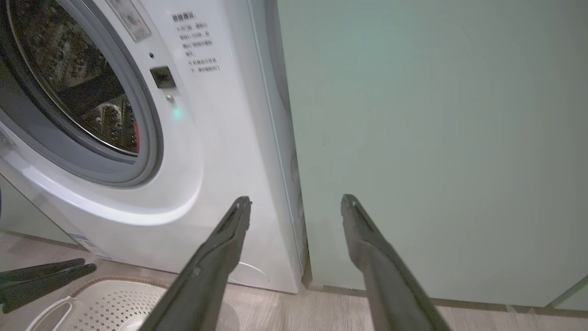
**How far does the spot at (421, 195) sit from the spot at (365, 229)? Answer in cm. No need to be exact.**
21 cm

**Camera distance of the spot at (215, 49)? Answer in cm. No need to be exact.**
19 cm

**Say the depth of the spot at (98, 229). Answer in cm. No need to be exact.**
49 cm

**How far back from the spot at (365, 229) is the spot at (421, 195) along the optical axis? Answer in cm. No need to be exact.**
17 cm

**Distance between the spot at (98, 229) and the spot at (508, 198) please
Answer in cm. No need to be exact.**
72 cm

